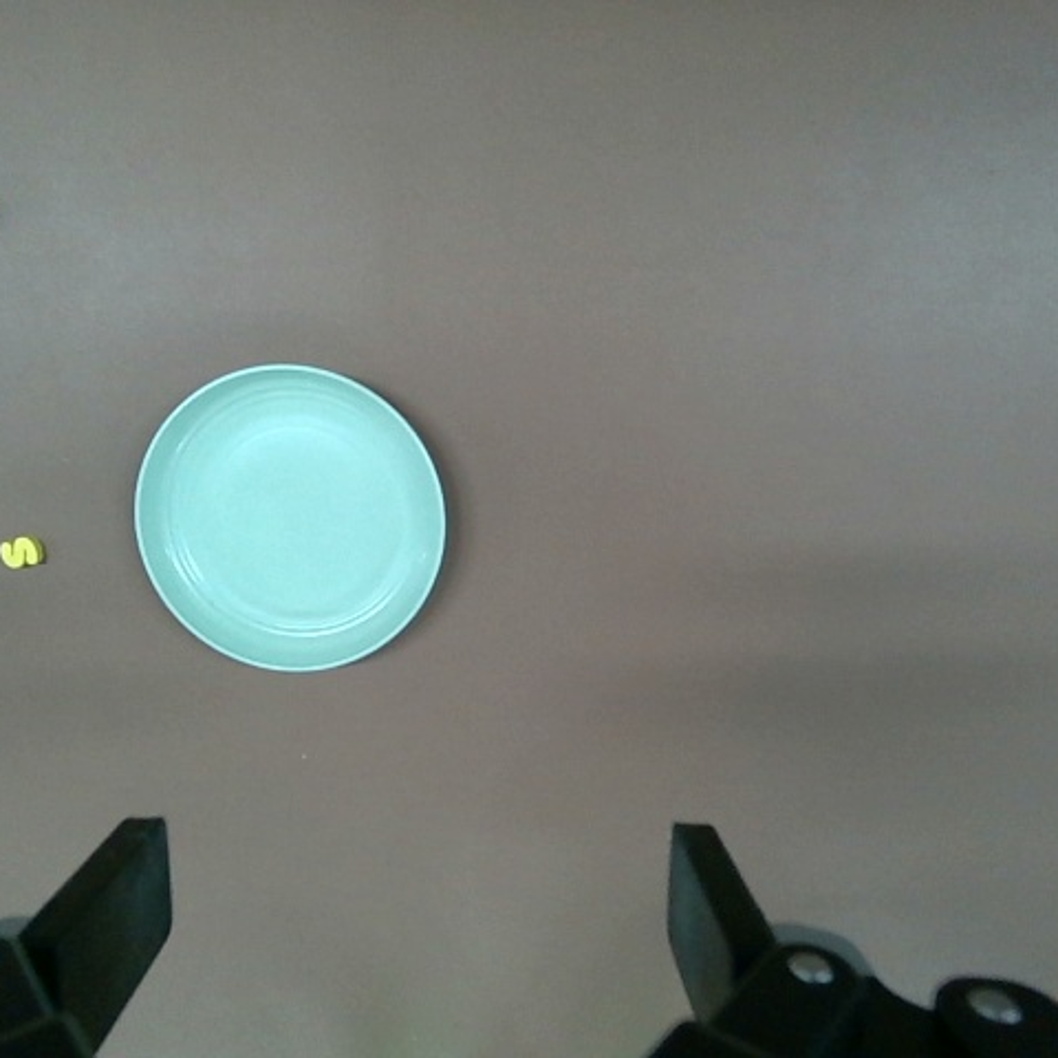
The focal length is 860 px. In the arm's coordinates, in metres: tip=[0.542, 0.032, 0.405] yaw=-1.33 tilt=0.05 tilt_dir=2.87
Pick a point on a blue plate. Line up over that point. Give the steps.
Blue plate: pixel (289, 501)
Going straight down, the gripper lands at: (477, 523)
Error right in the picture ≈ -0.123 m
Error up in the picture ≈ 0.018 m
Picture right, in the arm's axes = (cos(yaw), sin(yaw)) = (cos(-1.33), sin(-1.33)) = (0.238, -0.971)
Picture up, in the arm's axes = (-sin(yaw), cos(yaw)) = (0.971, 0.238)
Move = error right × picture right + error up × picture up = -0.123 × (0.238, -0.971) + 0.018 × (0.971, 0.238) = (-0.012, 0.124) m
Target = tip + move = (0.542, 0.032) + (-0.012, 0.124) = (0.530, 0.156) m
Length of the move = √((-0.012)² + 0.124²) = 0.125 m
Lined up before moving (within 0.02 m)? 0.125 ≥ 0.02, so no
